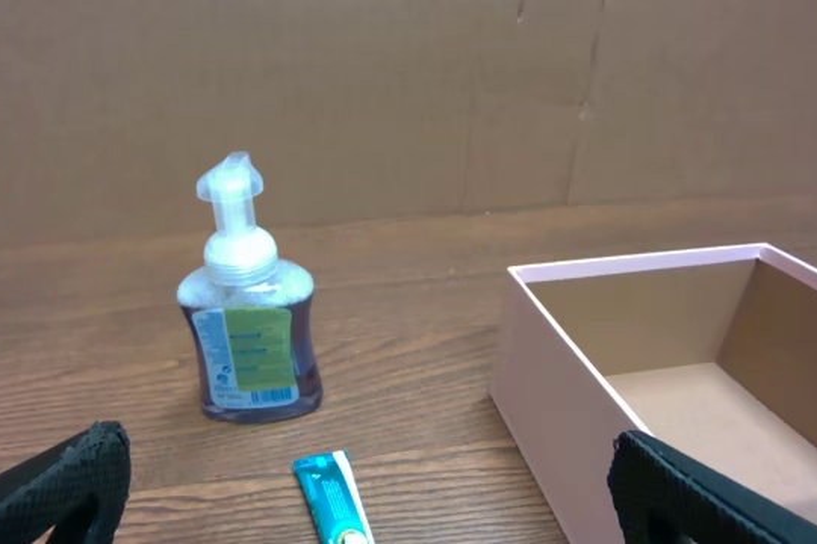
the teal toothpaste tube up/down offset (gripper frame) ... Down: 0.158 m.
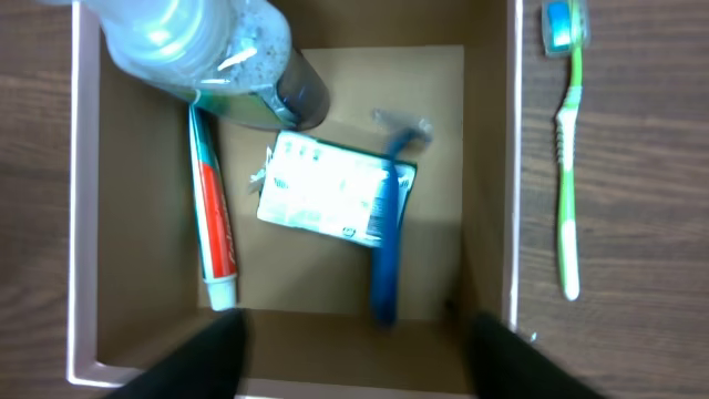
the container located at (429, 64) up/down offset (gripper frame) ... Up: 0.053 m.
